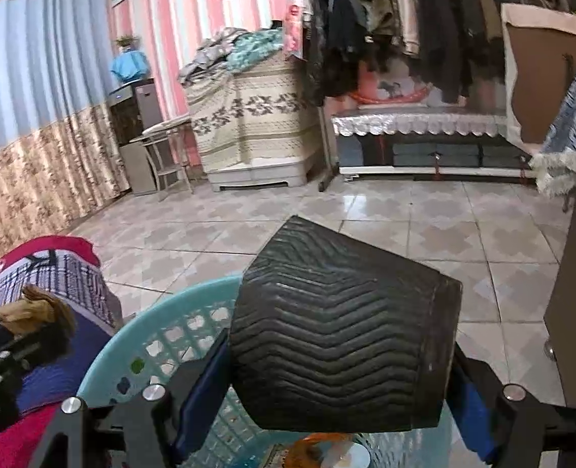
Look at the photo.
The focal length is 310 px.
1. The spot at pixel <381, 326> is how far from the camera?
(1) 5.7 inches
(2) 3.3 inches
2
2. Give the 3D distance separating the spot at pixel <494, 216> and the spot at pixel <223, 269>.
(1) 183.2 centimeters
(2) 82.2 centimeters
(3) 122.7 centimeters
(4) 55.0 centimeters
3
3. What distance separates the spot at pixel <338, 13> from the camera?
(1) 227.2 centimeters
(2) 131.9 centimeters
2
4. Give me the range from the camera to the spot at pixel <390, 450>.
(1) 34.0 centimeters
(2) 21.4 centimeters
2
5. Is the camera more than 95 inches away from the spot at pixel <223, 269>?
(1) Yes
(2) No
2
